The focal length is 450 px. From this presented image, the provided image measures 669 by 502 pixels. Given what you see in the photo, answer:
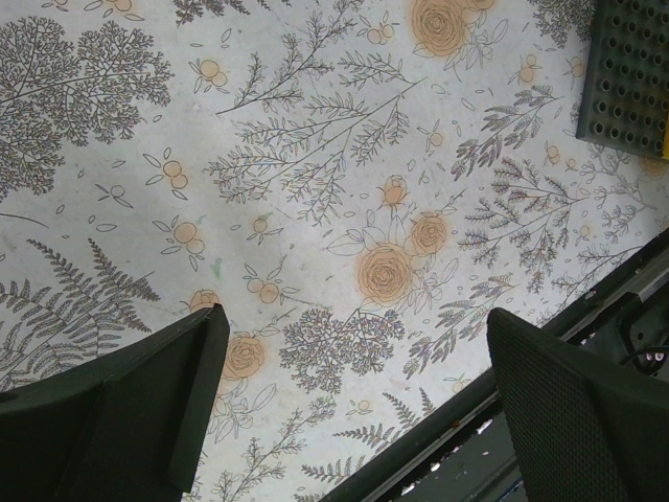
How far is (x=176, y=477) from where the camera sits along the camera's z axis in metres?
0.11

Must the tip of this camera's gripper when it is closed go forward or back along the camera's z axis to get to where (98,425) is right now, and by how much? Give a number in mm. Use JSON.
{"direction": "back", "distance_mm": 69}

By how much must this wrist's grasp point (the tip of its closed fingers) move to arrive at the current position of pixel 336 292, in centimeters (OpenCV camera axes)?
(-0.5, 0.7, 14.4)

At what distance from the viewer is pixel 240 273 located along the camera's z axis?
276 mm

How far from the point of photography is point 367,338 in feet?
0.99

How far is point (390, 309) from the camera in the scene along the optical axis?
1.000ft

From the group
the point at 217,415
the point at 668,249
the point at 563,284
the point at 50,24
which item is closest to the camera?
the point at 50,24

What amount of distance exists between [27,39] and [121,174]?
78 mm

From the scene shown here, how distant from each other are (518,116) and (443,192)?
0.08m

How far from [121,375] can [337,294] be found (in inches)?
8.24

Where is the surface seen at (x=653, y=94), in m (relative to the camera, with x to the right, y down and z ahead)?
(0.254, -0.125, 0.341)

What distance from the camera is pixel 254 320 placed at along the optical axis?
28.0 centimetres

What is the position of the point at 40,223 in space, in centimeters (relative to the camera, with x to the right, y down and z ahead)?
(-15.5, -1.5, 24.6)

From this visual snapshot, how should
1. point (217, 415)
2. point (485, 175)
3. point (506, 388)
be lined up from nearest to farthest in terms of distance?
point (506, 388) → point (217, 415) → point (485, 175)

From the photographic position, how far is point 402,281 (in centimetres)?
30.6

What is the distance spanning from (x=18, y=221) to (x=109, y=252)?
0.149ft

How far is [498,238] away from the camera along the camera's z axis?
0.32m

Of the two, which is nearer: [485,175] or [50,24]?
[50,24]

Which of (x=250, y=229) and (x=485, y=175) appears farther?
(x=485, y=175)

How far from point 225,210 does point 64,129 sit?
9.2 centimetres

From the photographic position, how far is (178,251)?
26.5 centimetres

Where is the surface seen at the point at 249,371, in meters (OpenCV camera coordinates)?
(-0.053, 0.075, 0.282)

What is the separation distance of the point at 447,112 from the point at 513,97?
0.06 metres

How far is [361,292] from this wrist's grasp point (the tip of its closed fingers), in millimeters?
150

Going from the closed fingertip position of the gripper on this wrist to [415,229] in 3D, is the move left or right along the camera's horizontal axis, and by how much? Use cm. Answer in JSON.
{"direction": "right", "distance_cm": 4.9}

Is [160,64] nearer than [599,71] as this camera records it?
Yes

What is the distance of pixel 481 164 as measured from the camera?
315mm
